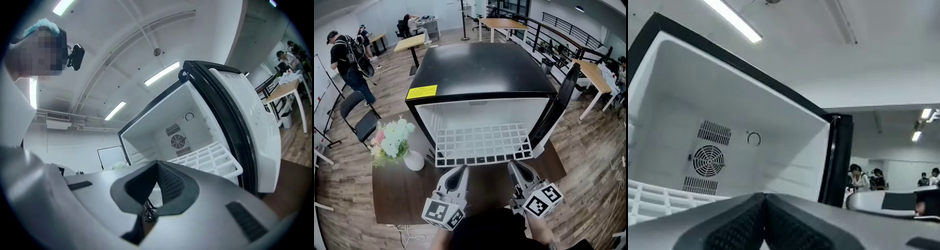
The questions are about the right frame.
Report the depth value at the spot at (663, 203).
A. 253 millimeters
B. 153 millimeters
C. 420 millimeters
B
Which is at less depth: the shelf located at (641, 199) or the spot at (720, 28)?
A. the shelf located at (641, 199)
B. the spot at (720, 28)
A
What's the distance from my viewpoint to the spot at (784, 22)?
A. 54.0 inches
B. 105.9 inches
B
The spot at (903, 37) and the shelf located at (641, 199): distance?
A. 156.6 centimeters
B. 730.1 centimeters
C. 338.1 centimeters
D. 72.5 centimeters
C
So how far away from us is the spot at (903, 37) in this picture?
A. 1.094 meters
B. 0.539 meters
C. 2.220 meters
C
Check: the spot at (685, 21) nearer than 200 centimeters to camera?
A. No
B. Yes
A
